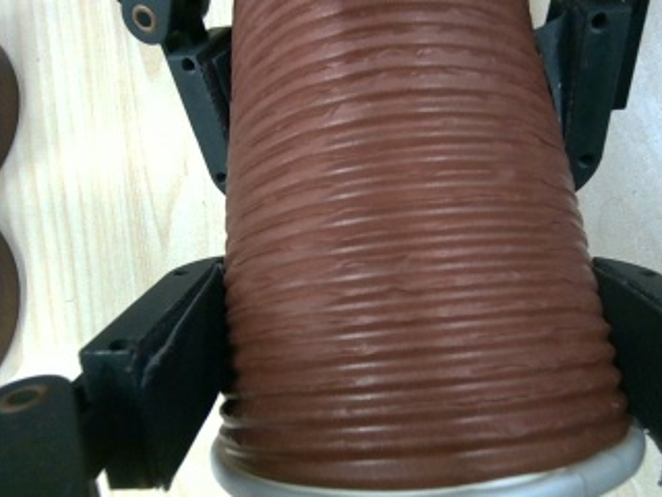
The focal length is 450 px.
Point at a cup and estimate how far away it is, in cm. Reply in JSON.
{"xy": [402, 156], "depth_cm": 6.7}
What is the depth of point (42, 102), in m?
0.233
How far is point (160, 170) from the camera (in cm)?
21.7
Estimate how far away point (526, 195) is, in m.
0.071
